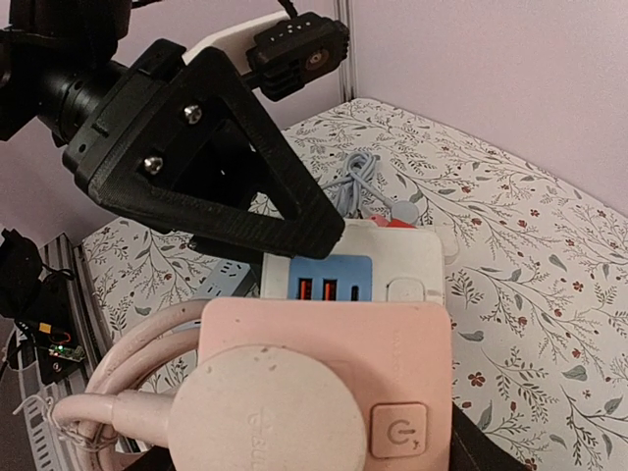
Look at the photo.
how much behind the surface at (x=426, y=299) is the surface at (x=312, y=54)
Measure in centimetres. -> 2.9 centimetres
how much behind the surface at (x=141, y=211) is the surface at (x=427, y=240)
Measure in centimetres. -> 4.6 centimetres
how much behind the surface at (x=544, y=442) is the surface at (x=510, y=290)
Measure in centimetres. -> 12.9 centimetres
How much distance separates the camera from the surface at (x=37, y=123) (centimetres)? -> 39.8 centimetres
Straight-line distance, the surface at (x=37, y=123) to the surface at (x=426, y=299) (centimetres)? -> 60.6 centimetres
